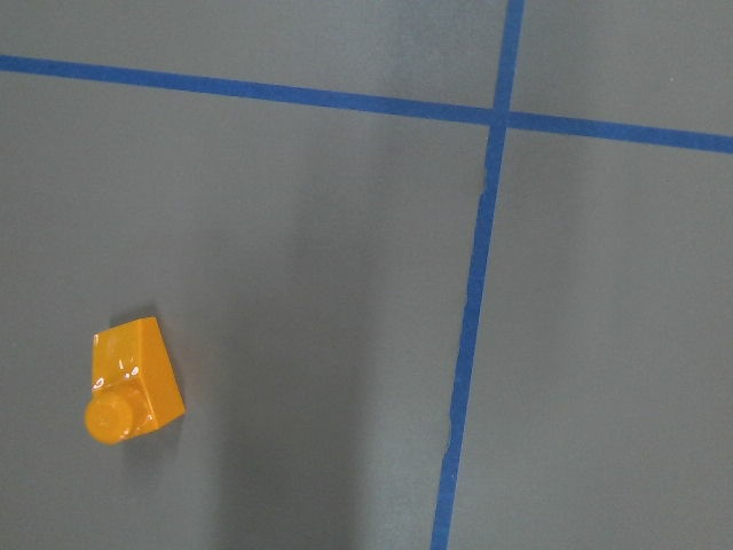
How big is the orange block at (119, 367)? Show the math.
True size ~ 6.7 cm
Edge pixels: (108, 330), (141, 435)
Size in pixels = sqrt((141 - 108)**2 + (435 - 330)**2) = 110 px
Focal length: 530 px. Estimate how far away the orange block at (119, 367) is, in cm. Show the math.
Distance = focal length * true size / size in pixels = 530 * 6.7 / 110 = 32.3 cm
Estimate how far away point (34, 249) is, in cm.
33.9
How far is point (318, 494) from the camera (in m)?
0.330
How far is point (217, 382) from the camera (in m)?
0.333
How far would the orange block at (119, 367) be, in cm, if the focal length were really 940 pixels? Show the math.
Distance = focal length * true size / size in pixels = 940 * 6.7 / 110 = 57.3 cm
